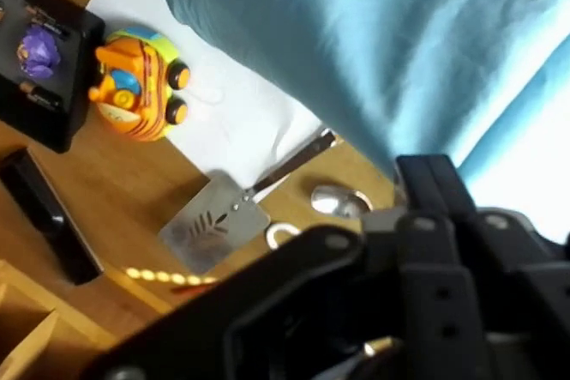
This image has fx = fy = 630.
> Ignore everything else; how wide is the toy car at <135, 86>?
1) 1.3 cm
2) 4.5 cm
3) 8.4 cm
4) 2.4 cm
3
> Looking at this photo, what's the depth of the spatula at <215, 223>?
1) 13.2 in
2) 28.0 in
2
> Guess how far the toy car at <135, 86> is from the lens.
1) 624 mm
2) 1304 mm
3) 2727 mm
1
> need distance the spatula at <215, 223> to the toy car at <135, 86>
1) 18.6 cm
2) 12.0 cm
1
